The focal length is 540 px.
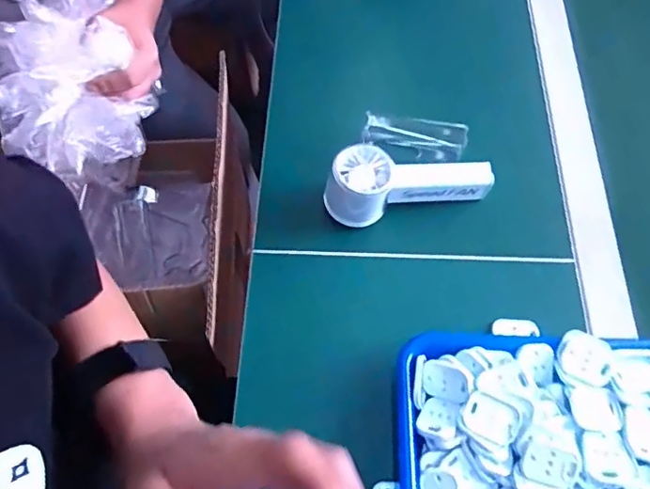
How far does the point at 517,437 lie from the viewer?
1.287 feet

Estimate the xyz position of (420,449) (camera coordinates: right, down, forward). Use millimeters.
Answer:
(72, 155, 406)

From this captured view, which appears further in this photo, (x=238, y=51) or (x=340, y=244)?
(x=238, y=51)

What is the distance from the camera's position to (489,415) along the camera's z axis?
39.7 centimetres

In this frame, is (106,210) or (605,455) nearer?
(605,455)

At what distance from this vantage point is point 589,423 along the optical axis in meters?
0.400

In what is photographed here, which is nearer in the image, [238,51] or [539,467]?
[539,467]

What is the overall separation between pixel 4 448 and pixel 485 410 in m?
0.309

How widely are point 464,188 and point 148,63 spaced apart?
14.17 inches

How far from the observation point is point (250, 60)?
3.339ft

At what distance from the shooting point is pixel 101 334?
1.177 ft

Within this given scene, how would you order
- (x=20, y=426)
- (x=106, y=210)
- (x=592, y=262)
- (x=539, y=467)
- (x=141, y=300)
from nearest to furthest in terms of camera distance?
(x=20, y=426) → (x=539, y=467) → (x=141, y=300) → (x=592, y=262) → (x=106, y=210)

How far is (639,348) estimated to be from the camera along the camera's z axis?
430 millimetres

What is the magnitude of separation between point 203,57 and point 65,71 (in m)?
0.506

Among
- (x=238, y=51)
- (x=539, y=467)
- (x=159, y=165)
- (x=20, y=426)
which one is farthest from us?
(x=238, y=51)

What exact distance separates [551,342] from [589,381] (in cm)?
3.8

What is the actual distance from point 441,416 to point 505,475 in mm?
59

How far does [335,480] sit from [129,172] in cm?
50.3

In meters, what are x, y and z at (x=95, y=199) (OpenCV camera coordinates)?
(-0.284, -0.055, 0.663)

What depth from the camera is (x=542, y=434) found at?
1.271ft

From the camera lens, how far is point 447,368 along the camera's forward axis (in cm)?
42.2

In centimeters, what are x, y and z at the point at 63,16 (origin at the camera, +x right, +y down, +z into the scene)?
(-27.8, -24.2, 56.8)

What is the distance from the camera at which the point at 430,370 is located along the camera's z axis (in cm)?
42.6
